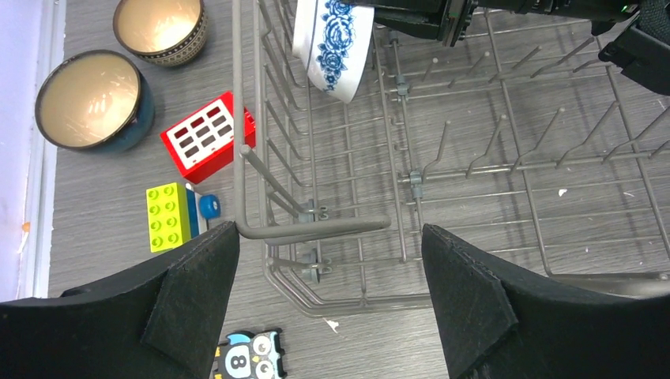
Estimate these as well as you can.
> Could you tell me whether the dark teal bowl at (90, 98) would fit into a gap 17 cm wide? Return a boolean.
True
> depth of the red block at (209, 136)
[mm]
Its depth is about 384 mm.
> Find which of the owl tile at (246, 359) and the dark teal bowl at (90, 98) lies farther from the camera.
My answer is the dark teal bowl.
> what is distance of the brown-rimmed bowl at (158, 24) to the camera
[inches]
Somewhere near 16.7 in.
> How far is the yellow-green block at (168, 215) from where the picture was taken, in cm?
It's roughly 32.8 cm from the lens.
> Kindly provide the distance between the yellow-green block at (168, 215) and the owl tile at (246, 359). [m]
Approximately 0.159 m.
